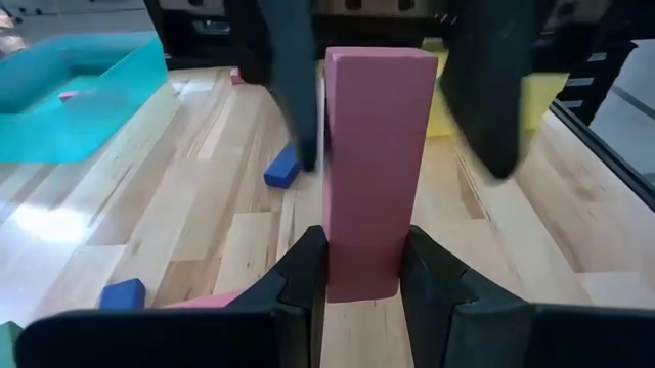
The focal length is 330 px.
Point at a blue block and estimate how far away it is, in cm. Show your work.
Location: (280, 174)
Edge pixels: (275, 160), (295, 176)
Size in pixels = √((295 - 275)² + (176 - 160)²) = 26 px
Physical size ≈ 2.6 cm
Distance = focal length · physical size / size in pixels = 330 · 2.6 / 26 = 33.0 cm
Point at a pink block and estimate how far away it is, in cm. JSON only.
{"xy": [379, 77], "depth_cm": 7.5}
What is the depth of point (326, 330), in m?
0.218
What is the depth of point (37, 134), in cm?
34.6
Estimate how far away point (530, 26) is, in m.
0.093
